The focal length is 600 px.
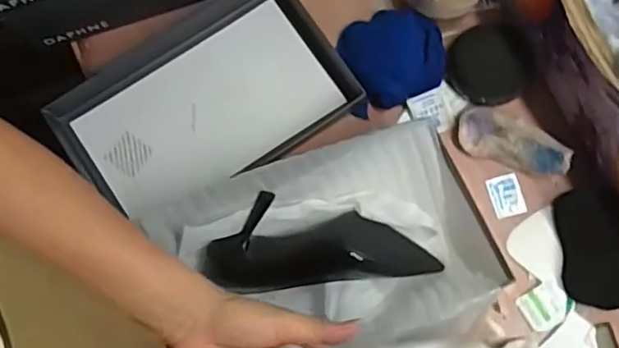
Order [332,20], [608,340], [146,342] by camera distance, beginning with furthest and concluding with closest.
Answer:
1. [332,20]
2. [608,340]
3. [146,342]

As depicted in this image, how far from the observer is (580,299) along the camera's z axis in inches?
25.23

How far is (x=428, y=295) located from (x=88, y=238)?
0.325m

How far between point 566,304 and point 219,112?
438 millimetres

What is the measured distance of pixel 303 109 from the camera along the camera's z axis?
69.2cm

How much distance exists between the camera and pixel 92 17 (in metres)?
0.658

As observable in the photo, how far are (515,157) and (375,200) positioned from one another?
175 millimetres

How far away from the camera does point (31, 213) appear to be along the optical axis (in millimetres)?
386

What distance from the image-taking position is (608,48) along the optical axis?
0.558 m

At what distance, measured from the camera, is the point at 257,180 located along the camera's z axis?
576 mm

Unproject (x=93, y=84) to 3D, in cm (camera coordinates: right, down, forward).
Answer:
(-24.3, -10.1, 67.7)

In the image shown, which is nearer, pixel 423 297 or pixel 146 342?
pixel 146 342

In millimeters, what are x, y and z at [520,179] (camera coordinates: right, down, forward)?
(238, 6, 677)

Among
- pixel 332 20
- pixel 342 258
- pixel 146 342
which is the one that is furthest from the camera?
pixel 332 20

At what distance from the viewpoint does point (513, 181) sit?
67.0 centimetres

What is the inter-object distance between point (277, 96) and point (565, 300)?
0.389 metres

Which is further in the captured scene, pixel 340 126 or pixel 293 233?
pixel 340 126

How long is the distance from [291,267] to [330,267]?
0.123 feet

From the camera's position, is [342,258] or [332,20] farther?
[332,20]

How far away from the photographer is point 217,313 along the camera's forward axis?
0.426 meters

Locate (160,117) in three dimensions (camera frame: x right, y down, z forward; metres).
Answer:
(-0.171, -0.064, 0.686)

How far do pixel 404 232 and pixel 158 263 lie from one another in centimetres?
28.5

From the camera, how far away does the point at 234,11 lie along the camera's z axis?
70.2cm
